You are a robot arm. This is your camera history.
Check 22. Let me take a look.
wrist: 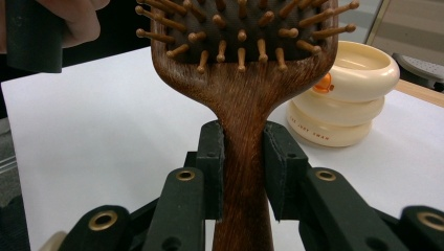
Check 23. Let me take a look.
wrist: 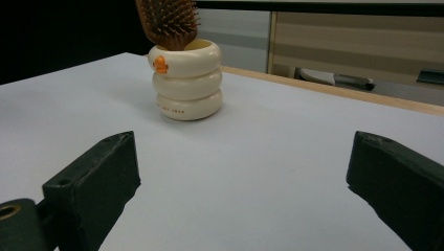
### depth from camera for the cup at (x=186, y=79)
11.8 inches

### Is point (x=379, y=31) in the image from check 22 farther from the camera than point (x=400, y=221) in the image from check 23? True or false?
true

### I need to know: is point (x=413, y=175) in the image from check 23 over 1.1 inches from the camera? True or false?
true

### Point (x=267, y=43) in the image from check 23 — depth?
58.1 inches

